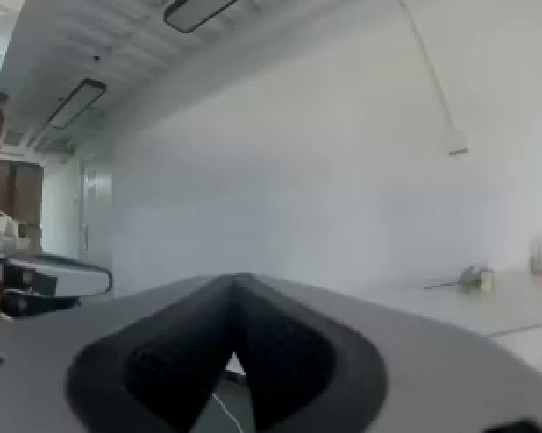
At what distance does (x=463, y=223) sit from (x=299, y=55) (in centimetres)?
127.1

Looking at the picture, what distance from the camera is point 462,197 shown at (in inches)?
42.74

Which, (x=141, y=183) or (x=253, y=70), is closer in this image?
(x=253, y=70)

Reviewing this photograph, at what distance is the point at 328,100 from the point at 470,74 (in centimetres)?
73.2

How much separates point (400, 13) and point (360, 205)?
1.058 m

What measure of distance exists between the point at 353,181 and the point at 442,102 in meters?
0.576

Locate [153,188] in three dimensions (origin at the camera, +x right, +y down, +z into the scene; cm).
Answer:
(-102.2, -21.5, 216.5)

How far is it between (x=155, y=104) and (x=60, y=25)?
1.099 meters

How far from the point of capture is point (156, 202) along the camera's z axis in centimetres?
213.9

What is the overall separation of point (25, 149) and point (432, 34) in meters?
4.942

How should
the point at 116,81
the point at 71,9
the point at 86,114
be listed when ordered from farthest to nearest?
1. the point at 86,114
2. the point at 116,81
3. the point at 71,9

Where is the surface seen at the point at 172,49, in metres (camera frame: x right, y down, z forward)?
(-0.826, -1.399, 1.835)

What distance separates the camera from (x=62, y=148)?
3.186m

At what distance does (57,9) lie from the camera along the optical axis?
36.16 inches

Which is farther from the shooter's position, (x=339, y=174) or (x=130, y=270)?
(x=130, y=270)

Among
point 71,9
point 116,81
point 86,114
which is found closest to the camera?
point 71,9

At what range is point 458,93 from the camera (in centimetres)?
103.4

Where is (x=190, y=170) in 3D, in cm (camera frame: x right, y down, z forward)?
(-61.0, -33.3, 192.3)

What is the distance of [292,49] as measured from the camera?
1.438m

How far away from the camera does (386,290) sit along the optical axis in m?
1.248

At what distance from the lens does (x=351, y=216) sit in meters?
1.346

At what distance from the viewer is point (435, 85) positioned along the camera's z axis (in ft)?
3.541

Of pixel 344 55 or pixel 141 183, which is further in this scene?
pixel 141 183
